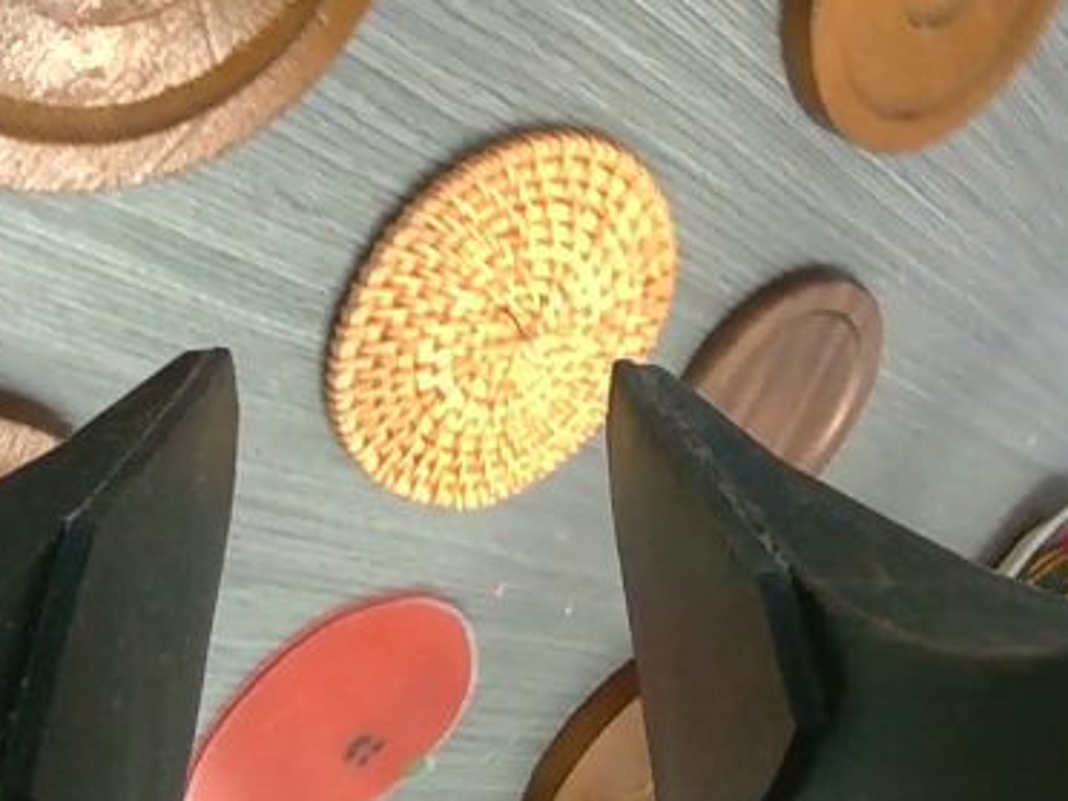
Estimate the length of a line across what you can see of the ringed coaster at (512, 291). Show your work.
True span ≈ 9.6 cm
Opposite edges: (386, 487), (615, 143)
Span in the image = sqrt((615 - 386)^2 + (487 - 143)^2) = 413 px
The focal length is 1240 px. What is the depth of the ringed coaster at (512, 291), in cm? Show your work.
Depth = focal length * true span / span in the image = 1240 * 9.6 / 413 = 28.8 cm
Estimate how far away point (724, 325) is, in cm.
34.7
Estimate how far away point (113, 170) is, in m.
0.21
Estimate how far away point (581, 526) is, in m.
0.35
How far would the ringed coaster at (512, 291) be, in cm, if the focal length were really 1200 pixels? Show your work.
Depth = focal length * true span / span in the image = 1200 * 9.6 / 413 = 27.9 cm
